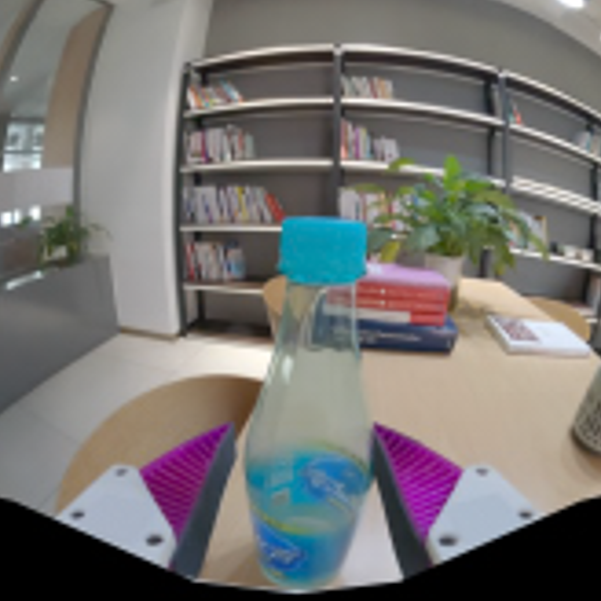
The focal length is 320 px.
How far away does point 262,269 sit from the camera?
2340mm

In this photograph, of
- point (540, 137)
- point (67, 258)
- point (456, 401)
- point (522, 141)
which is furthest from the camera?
point (67, 258)

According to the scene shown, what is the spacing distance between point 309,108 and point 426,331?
186.2 cm

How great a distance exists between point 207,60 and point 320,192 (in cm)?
129.7

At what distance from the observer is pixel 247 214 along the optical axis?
2.078m

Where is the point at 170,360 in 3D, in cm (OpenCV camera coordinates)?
(-86.3, 40.0, 198.1)

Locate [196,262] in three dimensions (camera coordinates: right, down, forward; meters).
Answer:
(-0.775, -0.288, 2.285)

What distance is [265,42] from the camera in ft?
6.000

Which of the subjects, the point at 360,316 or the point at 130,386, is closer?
the point at 360,316

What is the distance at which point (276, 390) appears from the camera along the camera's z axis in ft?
0.406

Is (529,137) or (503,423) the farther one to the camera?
(529,137)

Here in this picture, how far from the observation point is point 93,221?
2122 mm

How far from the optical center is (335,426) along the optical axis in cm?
11.9

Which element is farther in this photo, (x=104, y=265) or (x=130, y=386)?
(x=104, y=265)

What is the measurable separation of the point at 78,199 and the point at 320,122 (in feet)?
6.583

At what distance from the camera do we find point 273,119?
6.525ft

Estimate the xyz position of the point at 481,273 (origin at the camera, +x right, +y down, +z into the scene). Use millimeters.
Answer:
(1288, -198, 2012)

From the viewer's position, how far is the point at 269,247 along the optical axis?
2.279 meters

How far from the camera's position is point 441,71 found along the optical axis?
163.1 centimetres

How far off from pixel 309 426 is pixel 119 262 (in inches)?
98.80

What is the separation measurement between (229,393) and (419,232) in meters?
0.489

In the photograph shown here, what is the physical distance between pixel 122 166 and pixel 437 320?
7.641 feet

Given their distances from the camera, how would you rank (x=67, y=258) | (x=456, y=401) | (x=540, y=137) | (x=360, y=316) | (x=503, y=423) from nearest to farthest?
(x=503, y=423) < (x=456, y=401) < (x=360, y=316) < (x=540, y=137) < (x=67, y=258)
